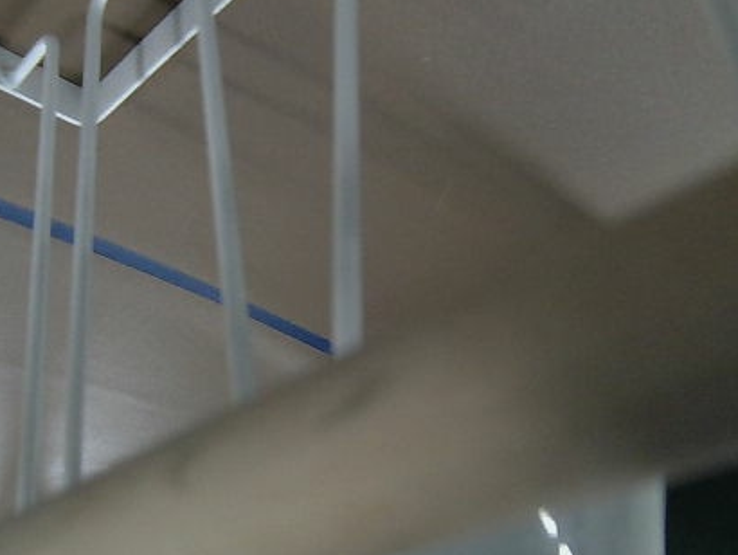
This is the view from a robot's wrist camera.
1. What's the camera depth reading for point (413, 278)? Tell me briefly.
I'd say 14.8 inches.
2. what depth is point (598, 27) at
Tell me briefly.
It's about 10.3 inches away.
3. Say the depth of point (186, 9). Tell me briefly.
9.0 inches from the camera.
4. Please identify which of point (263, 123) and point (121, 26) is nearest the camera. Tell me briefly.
point (121, 26)
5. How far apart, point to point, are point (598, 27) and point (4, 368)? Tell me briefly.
I get 12.4 inches.
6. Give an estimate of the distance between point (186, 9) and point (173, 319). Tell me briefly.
The distance is about 7.3 inches.
